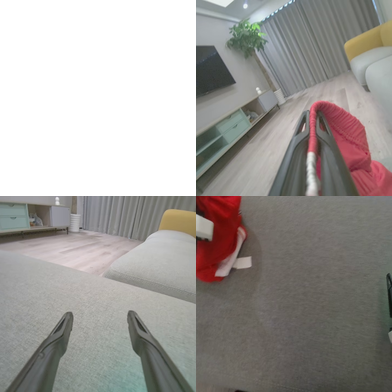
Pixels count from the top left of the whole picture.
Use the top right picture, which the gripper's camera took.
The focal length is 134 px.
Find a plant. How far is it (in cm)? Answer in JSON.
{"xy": [246, 35], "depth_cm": 260.5}
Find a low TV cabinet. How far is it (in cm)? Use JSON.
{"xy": [219, 136], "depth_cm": 159.5}
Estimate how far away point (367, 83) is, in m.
1.313
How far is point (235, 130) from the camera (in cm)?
179.4
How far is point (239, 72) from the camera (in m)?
2.700
